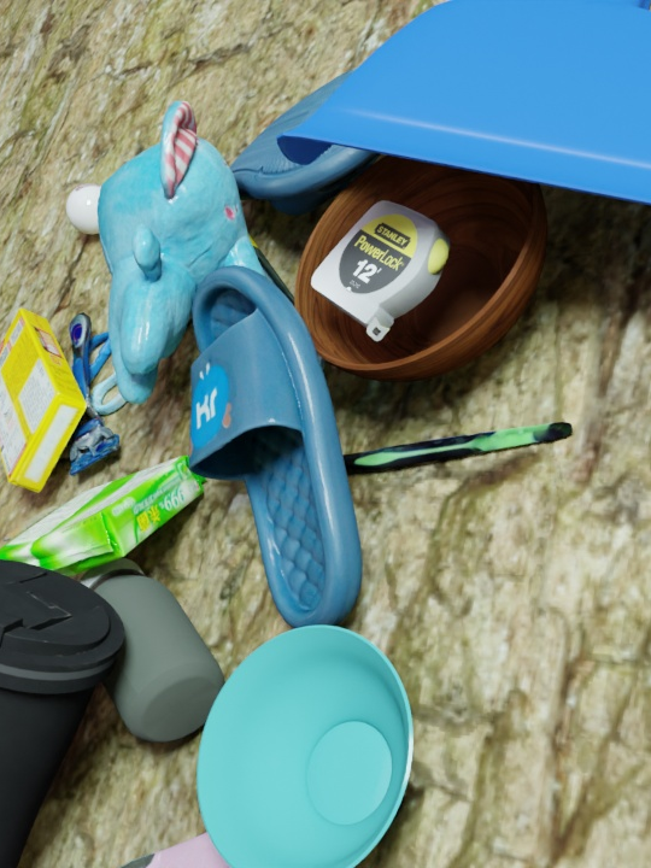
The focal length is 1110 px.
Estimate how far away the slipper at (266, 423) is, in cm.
59.7
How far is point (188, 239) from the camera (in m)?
0.65
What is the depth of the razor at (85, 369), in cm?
79.1
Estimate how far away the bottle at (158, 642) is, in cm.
62.9
